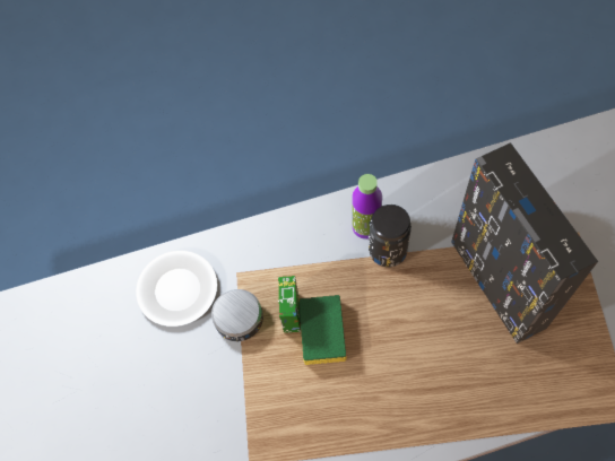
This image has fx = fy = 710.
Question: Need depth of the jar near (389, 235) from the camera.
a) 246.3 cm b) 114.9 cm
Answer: b) 114.9 cm

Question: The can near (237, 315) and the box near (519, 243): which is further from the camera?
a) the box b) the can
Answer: b) the can

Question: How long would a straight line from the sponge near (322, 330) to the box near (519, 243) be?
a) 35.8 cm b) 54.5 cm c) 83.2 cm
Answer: a) 35.8 cm

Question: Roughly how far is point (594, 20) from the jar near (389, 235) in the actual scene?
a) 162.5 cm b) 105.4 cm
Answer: a) 162.5 cm

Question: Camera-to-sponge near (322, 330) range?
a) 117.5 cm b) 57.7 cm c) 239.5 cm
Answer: a) 117.5 cm

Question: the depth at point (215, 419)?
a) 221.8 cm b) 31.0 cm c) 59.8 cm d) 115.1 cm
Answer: d) 115.1 cm

